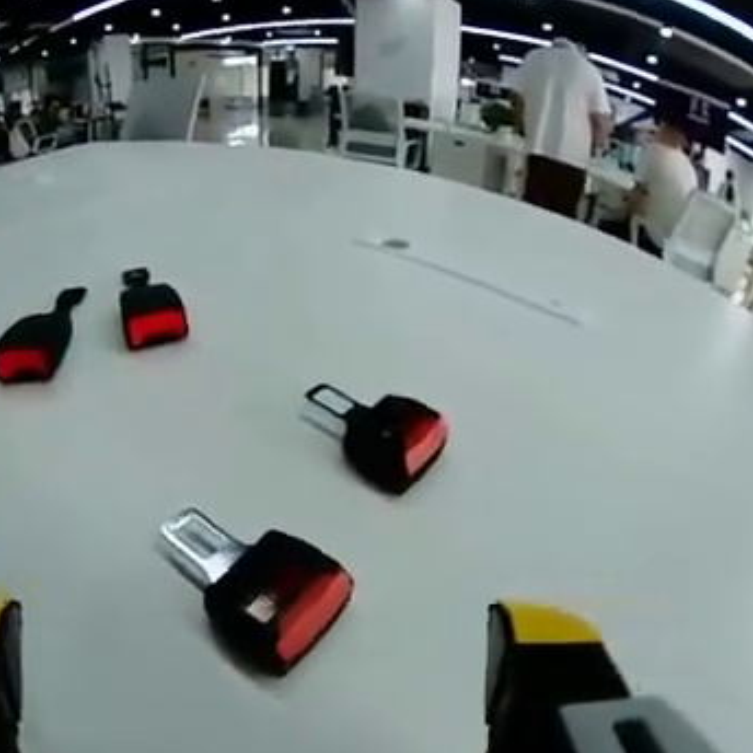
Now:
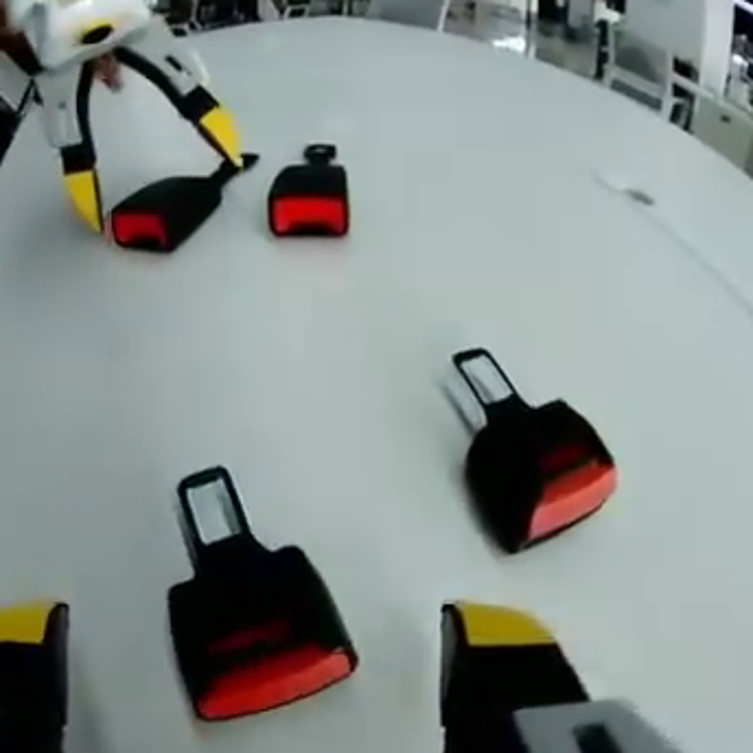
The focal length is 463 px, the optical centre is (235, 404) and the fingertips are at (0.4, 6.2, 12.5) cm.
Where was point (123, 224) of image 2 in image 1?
[5, 362]
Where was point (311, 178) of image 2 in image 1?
[146, 297]
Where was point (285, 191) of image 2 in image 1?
[132, 312]
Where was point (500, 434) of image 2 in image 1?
[359, 427]
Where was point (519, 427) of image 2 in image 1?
[371, 418]
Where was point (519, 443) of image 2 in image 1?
[375, 425]
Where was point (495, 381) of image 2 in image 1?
[340, 400]
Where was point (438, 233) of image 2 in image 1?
[255, 318]
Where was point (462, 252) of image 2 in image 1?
[279, 326]
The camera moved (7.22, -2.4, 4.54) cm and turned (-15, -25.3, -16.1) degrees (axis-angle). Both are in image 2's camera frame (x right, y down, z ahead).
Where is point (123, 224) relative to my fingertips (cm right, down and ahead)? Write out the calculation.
Match in image 1: (5, 362)
Lens distortion: too large to triangulate
Estimated depth ~ 28.1 cm
Right of the camera ~ -7.4 cm
Down from the camera ~ -11.8 cm
Offset = (right, down, depth) - fingertips = (-7.4, -11.8, 28.1) - (0.4, 6.2, 12.5) = (-7.8, -18.0, 15.6) cm
Between the fingers? no
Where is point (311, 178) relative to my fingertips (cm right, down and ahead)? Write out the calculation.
Match in image 1: (146, 297)
Lens distortion: too large to triangulate
Estimated depth ~ 26.8 cm
Right of the camera ~ 4.9 cm
Down from the camera ~ -14.4 cm
Offset = (right, down, depth) - fingertips = (4.9, -14.4, 26.8) - (0.4, 6.2, 12.5) = (4.5, -20.6, 14.3) cm
Between the fingers? no
